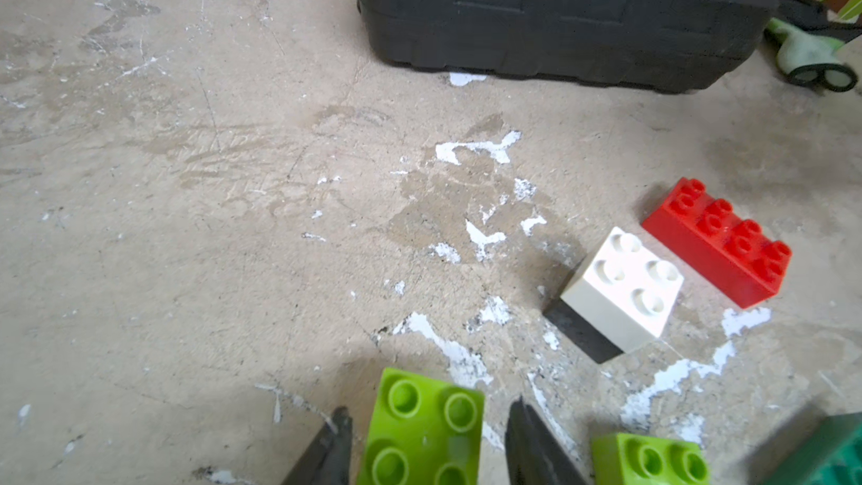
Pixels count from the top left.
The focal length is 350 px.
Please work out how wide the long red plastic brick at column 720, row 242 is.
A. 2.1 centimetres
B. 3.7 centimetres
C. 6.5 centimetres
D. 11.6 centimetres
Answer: B
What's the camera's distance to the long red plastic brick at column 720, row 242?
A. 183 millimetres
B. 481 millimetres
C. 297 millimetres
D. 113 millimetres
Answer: A
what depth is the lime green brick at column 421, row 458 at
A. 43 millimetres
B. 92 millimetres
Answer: B
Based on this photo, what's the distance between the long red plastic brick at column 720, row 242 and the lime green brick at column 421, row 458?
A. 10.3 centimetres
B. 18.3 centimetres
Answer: B
